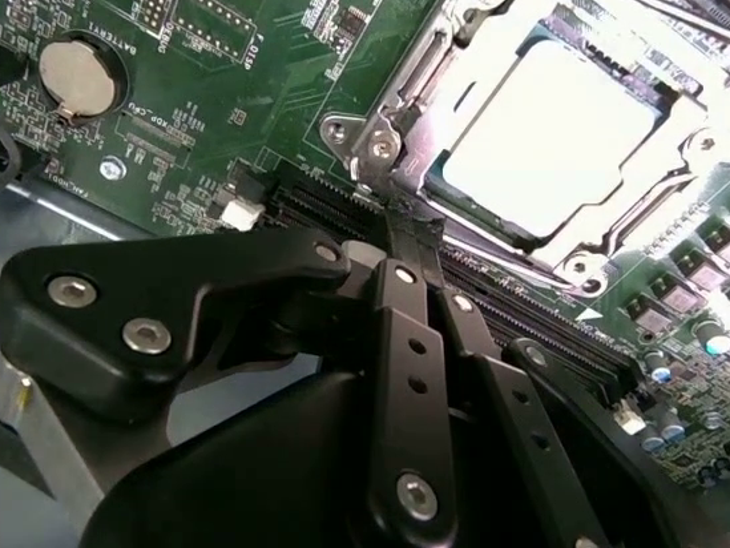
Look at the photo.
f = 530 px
Q1. Range to the cover at <403, 91> (inches)? Use a full sentence.
A1. The camera is separated from the cover at <403, 91> by 5.2 inches.

Q2. Quick one: depth of the coin battery at <77, 80> (inches)? Use a full sentence.
A2. The depth at the coin battery at <77, 80> is 5.4 inches.

Q3. What's the distance to the cpu at <552, 135> from the camera position (inches)? Use a full sentence.
A3. The cpu at <552, 135> has a depth from the camera of 5.3 inches.

Q4. How far apart are the coin battery at <77, 80> and the spot at pixel <447, 178> in real space, point to point (inches)? Use a full sentence.
A4. The estimated distance from the spot at pixel <447, 178> to the coin battery at <77, 80> is 4.0 inches.

Q5. So is the motherboard at <298, 51> further from the camera than 9 inches, would you say?
A5. No.

Q6. If I'm looking through this camera, how far away is the spot at pixel <596, 294> (inches)? Use a full sentence.
A6. The z-distance from the camera to the spot at pixel <596, 294> is 6.7 inches.

Q7. Camera-to-spot at pixel <673, 220> range (inches)? Use a full sentence.
A7. Looking through the camera, the spot at pixel <673, 220> is about 6.0 inches away.

